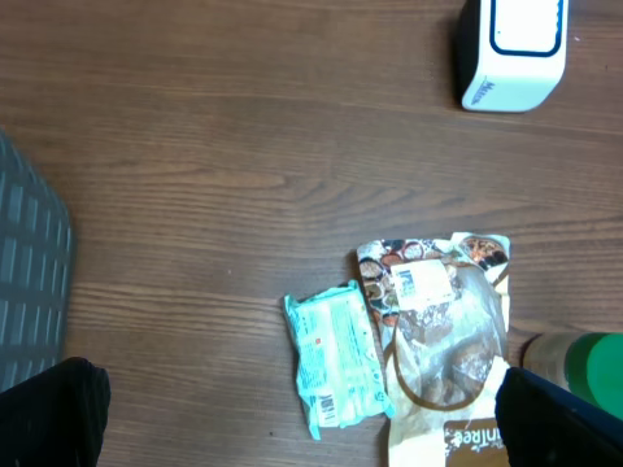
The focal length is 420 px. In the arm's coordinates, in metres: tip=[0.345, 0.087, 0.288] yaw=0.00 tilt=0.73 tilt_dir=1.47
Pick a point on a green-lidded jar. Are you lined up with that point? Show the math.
Green-lidded jar: pixel (605, 365)
Where the gripper would land if lowered vertically: (267, 359)
Offset right in the picture ≈ 0.255 m
Offset up in the picture ≈ -0.002 m
Picture right, in the arm's axes = (cos(yaw), sin(yaw)) = (cos(0.00), sin(0.00)) = (1.000, 0.000)
Picture up, in the arm's axes = (-sin(yaw), cos(yaw)) = (0.000, 1.000)
Move = offset right × picture right + offset up × picture up = 0.255 × (1.000, 0.000) + (-0.002) × (0.000, 1.000) = (0.255, -0.002) m
Goal = tip + move = (0.345, 0.087) + (0.255, -0.002) = (0.600, 0.085) m
Distance to move = √(0.255² + (-0.002)²) = 0.255 m
Lined up (within 0.02 m)? 0.255 ≥ 0.02, so no
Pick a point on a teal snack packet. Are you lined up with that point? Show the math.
Teal snack packet: pixel (340, 387)
Where the gripper would land if lowered vertically: (267, 359)
Offset right in the picture ≈ 0.062 m
Offset up in the picture ≈ -0.022 m
Picture right, in the arm's axes = (cos(yaw), sin(yaw)) = (cos(0.00), sin(0.00)) = (1.000, 0.000)
Picture up, in the arm's axes = (-sin(yaw), cos(yaw)) = (0.000, 1.000)
Move = offset right × picture right + offset up × picture up = 0.062 × (1.000, 0.000) + (-0.022) × (0.000, 1.000) = (0.062, -0.022) m
Goal = tip + move = (0.345, 0.087) + (0.062, -0.022) = (0.407, 0.065) m
Distance to move = √(0.062² + (-0.022)²) = 0.066 m
Lined up (within 0.02 m)? 0.066 ≥ 0.02, so no
